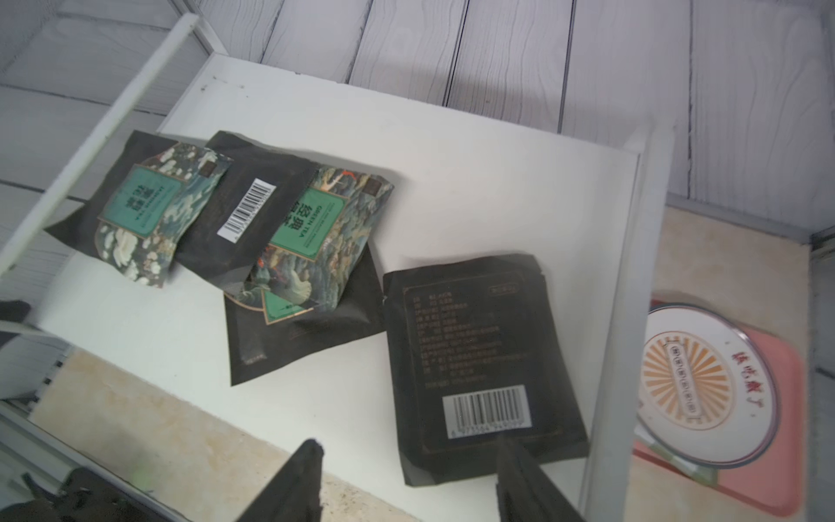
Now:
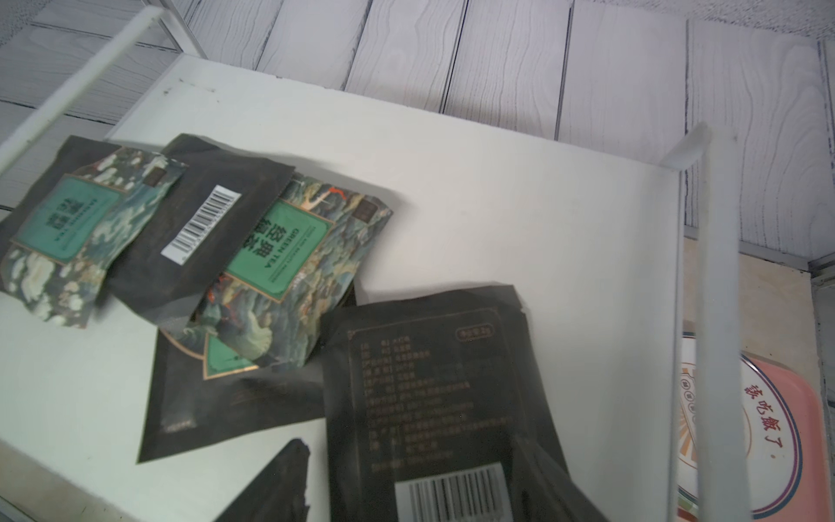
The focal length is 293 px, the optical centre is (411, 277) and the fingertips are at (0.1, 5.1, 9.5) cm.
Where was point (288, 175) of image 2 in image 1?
[312, 170]
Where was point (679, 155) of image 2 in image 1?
[635, 141]
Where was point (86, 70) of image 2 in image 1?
[143, 74]
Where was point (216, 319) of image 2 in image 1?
[267, 279]
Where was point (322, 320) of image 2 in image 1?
[347, 272]
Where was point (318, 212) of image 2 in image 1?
[335, 191]
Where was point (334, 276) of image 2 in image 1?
[353, 239]
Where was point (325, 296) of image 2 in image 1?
[347, 255]
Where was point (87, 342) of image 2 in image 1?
[164, 297]
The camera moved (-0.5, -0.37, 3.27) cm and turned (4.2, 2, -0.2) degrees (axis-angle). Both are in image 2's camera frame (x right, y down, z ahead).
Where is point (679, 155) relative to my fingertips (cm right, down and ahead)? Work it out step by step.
In image 1: (635, 141)
Lens distortion: small
Corrected for the turn = (635, 141) rotated by (-4.2, -2, 0.2) degrees = (613, 170)
Disparity in x = 613 - 679 = -66 px
Pixels from centre = 613 - 411 = 202 px
Depth = (focal length × move right - pixels from centre × move ahead) / disparity = (293 × (-0.5) - 202 × 3.27) / (-66) = (-146.5 - 660.54) / (-66) = -807.04 / (-66) = 12.2 cm
Right of the camera ≈ 11.2 cm
Down from the camera ≈ -4.8 cm
Offset = (right, down, depth) - fingertips = (11.2, -4.8, 12.2) - (0.1, 5.1, 9.5) = (11.1, -9.9, 2.7) cm
Is that point where the fingertips would close? no
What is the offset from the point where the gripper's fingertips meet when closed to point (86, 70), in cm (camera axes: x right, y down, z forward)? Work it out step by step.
In image 1: (143, 74)
Lens distortion: small
Corrected for the turn = (143, 74) rotated by (-4.2, -2, 0.2) degrees = (138, 98)
Disparity in x = 138 - 86 = 52 px
Pixels from centre = 138 - 411 = -273 px
Depth = (focal length × move right - pixels from centre × move ahead) / disparity = (293 × (-0.5) - (-273) × 3.27) / 52 = (-146.5 - (-892.71)) / 52 = 746.21 / 52 = 14.4 cm
Right of the camera ≈ -16.0 cm
Down from the camera ≈ -9.6 cm
Offset = (right, down, depth) - fingertips = (-16.0, -9.6, 14.4) - (0.1, 5.1, 9.5) = (-16.1, -14.7, 4.9) cm
Is that point where the fingertips would close? no
